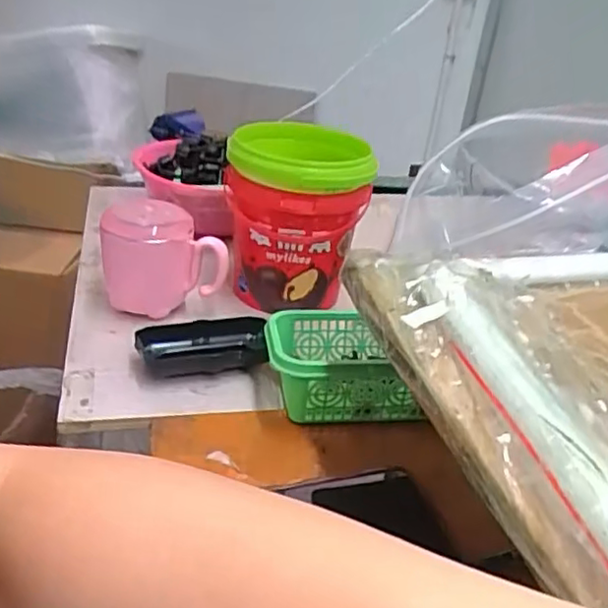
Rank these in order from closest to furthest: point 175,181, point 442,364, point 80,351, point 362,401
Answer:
point 442,364
point 362,401
point 80,351
point 175,181

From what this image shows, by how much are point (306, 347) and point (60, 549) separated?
14.27 inches

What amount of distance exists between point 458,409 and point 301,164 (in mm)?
309

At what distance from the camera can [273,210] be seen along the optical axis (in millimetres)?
548

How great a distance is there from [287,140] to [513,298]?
1.104ft

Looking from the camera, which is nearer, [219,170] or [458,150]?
[458,150]

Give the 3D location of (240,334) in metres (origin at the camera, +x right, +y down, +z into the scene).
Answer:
(-0.054, 0.026, 0.544)

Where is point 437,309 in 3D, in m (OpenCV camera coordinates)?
(0.071, 0.003, 0.341)

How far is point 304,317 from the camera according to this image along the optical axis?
20.53 inches

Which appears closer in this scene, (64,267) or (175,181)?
(175,181)

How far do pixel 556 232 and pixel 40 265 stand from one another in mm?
1300

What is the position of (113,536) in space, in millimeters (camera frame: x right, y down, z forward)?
(-49, 60, 164)

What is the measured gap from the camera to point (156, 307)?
0.570m

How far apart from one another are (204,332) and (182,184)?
0.225 meters

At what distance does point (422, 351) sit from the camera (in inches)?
12.69

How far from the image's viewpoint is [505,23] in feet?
5.441

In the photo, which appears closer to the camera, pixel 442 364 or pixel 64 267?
pixel 442 364

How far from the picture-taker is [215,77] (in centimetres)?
188.2

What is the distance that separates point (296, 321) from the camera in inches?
20.47

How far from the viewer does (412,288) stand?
36.2 centimetres

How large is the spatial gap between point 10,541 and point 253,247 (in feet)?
1.403

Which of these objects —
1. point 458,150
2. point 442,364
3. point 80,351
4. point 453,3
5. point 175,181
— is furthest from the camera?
point 453,3

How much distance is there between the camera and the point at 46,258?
1.479 m
